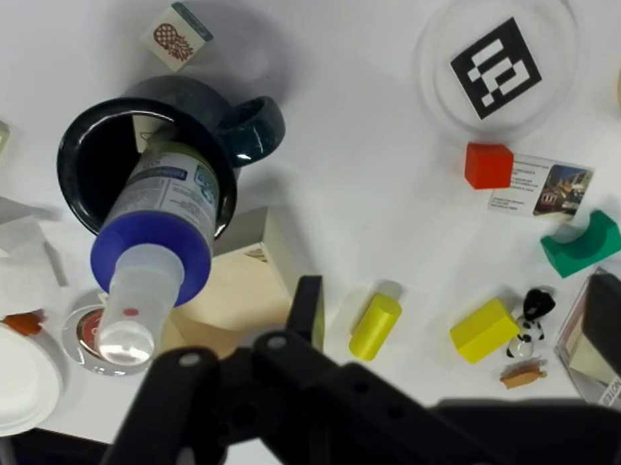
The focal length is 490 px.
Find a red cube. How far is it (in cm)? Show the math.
Location: (489, 166)
Edge pixels: (465, 166), (513, 168)
Span in pixels = sqrt((513 - 465)**2 + (168 - 166)**2) = 48 px
Physical span ~ 3.8 cm
Distance from the camera = focal length * physical span / span in pixels = 490 * 3.8 / 48 = 38.8 cm
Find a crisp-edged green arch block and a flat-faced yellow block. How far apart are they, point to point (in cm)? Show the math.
Crisp-edged green arch block: pixel (587, 244), depth ~ 44.7 cm
Flat-faced yellow block: pixel (484, 331), depth ~ 47.3 cm
Gap across the image ~ 12.2 cm
Depth gap = 47.3 - 44.7 = 2.6 cm
Total distance = sqrt(gap across the image**2 + depth gap**2) = sqrt(12.2**2 + 2.6**2) = 12.5 cm
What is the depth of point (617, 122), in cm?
41.0
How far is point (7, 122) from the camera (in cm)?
36.1
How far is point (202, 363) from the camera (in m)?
0.105
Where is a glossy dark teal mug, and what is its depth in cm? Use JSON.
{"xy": [195, 100], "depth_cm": 31.3}
